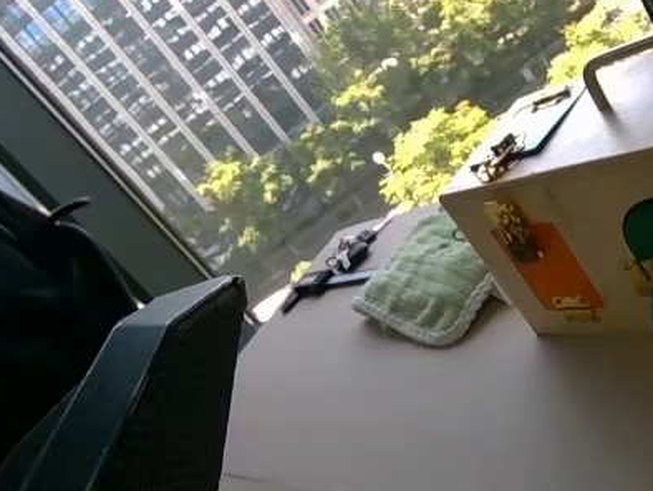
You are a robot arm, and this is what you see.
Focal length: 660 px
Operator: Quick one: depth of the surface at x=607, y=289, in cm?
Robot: 36.4
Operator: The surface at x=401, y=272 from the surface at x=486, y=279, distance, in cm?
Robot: 8.1
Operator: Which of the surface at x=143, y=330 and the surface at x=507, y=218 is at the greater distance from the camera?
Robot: surface at x=507, y=218
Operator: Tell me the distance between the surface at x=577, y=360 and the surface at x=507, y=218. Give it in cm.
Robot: 10.1
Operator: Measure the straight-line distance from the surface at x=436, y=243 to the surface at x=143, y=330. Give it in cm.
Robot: 49.6
